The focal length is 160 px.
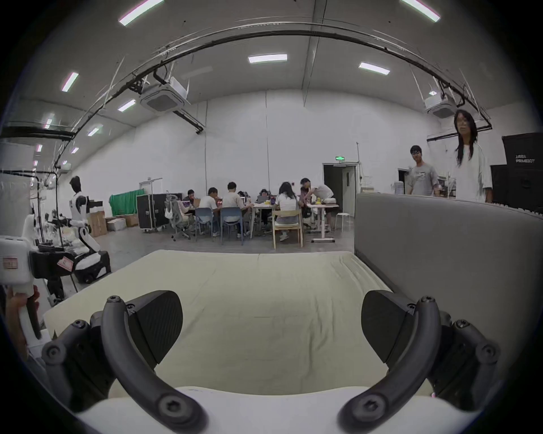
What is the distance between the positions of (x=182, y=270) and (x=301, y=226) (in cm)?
231.2

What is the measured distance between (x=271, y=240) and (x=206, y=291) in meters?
2.763

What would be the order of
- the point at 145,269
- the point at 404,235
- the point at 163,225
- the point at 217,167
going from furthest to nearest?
the point at 217,167 → the point at 163,225 → the point at 145,269 → the point at 404,235

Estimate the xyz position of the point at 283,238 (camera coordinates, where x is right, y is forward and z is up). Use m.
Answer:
(0.263, 3.435, -0.455)

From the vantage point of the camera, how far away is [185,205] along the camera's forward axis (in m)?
4.153

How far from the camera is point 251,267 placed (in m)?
1.126

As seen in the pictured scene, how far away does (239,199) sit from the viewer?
3.256 m

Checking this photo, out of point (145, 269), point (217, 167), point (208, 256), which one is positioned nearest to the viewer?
point (145, 269)

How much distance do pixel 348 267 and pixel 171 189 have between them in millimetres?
7277

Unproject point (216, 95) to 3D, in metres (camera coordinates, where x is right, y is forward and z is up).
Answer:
(-2.276, 5.215, 5.115)

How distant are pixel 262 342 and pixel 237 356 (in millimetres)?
110

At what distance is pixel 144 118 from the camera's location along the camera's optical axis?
5.283 m

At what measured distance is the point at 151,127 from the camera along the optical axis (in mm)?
5676

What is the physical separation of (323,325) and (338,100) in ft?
24.509

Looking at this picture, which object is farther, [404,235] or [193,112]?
[193,112]

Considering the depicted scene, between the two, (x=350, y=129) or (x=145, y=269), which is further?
(x=350, y=129)

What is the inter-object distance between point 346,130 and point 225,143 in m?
4.827

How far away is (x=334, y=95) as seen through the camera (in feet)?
16.772

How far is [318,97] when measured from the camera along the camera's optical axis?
17.092 feet

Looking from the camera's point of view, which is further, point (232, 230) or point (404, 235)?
point (232, 230)

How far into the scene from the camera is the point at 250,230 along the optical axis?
3.748 m

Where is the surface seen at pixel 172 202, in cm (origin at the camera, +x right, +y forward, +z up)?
(-233.5, 336.6, 35.0)

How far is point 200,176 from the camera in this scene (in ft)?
19.672
